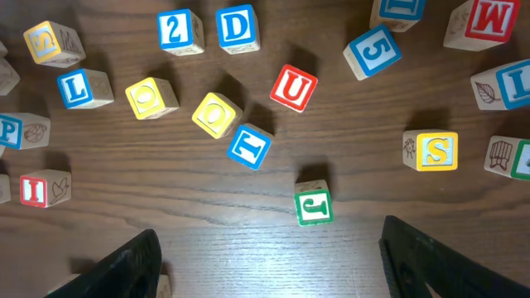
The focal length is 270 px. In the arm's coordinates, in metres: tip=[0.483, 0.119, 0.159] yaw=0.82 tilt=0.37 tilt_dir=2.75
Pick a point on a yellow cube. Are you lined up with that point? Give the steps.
Yellow cube: pixel (151, 98)
Going straight down, the gripper lands at: (286, 170)
Error right in the image ≈ -0.116 m
Error up in the image ≈ 0.067 m
Image right, in the arm's axes = (cos(yaw), sin(yaw)) = (cos(0.82), sin(0.82)) = (0.682, 0.731)
Image up, in the arm's axes = (-sin(yaw), cos(yaw)) = (-0.731, 0.682)
Move = error right × image right + error up × image up = -0.116 × (0.682, 0.731) + 0.067 × (-0.731, 0.682) = (-0.128, -0.039) m
Goal = tip + move = (0.483, 0.119) + (-0.128, -0.039) = (0.355, 0.080) m
Length of the move = √((-0.128)² + (-0.039)²) = 0.134 m
Lined up (within 0.02 m)? 0.134 ≥ 0.02, so no
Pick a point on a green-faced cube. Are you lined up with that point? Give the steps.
Green-faced cube: pixel (311, 191)
Going straight down, the gripper lands at: (286, 170)
Error right in the image ≈ 0.022 m
Error up in the image ≈ -0.012 m
Image right, in the arm's axes = (cos(yaw), sin(yaw)) = (cos(0.82), sin(0.82)) = (0.682, 0.731)
Image up, in the arm's axes = (-sin(yaw), cos(yaw)) = (-0.731, 0.682)
Move = error right × image right + error up × image up = 0.022 × (0.682, 0.731) + (-0.012) × (-0.731, 0.682) = (0.024, 0.008) m
Goal = tip + move = (0.483, 0.119) + (0.024, 0.008) = (0.507, 0.127) m
Length of the move = √(0.024² + 0.008²) = 0.025 m
Lined up (within 0.02 m)? 0.025 ≥ 0.02, so no
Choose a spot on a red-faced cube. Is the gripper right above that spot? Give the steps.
Red-faced cube: pixel (295, 85)
Going straight down, the gripper lands at: (286, 170)
Error right in the image ≈ 0.008 m
Error up in the image ≈ 0.075 m
Image right, in the arm's axes = (cos(yaw), sin(yaw)) = (cos(0.82), sin(0.82)) = (0.682, 0.731)
Image up, in the arm's axes = (-sin(yaw), cos(yaw)) = (-0.731, 0.682)
Move = error right × image right + error up × image up = 0.008 × (0.682, 0.731) + 0.075 × (-0.731, 0.682) = (-0.049, 0.057) m
Goal = tip + move = (0.483, 0.119) + (-0.049, 0.057) = (0.434, 0.176) m
Length of the move = √((-0.049)² + 0.057²) = 0.075 m
Lined up (within 0.02 m)? 0.075 ≥ 0.02, so no
